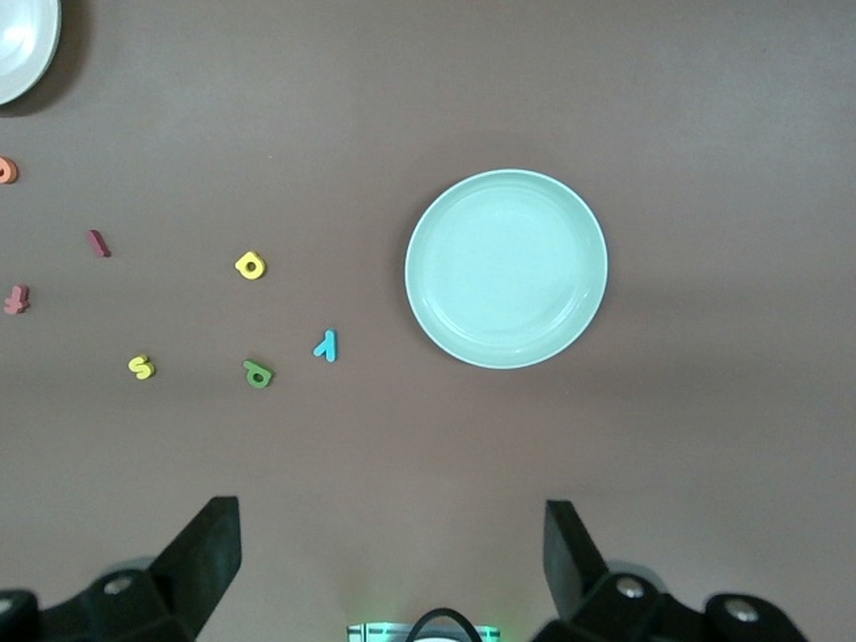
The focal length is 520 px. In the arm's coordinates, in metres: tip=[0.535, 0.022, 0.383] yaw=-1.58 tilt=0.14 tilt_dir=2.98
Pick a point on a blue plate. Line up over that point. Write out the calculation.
Blue plate: at (506, 253)
Going straight down, the gripper lands at: (424, 288)
Offset right in the picture ≈ 0.083 m
Offset up in the picture ≈ 0.034 m
Picture right, in the arm's axes = (cos(yaw), sin(yaw)) = (cos(-1.58), sin(-1.58)) = (-0.009, -1.000)
Picture up, in the arm's axes = (-sin(yaw), cos(yaw)) = (1.000, -0.009)
Move = offset right × picture right + offset up × picture up = 0.083 × (-0.009, -1.000) + 0.034 × (1.000, -0.009) = (0.033, -0.083) m
New position = tip + move = (0.535, 0.022) + (0.033, -0.083) = (0.568, -0.061) m
Distance to move = √(0.033² + (-0.083)²) = 0.089 m
Lined up already (within 0.02 m)? 0.089 ≥ 0.02, so no
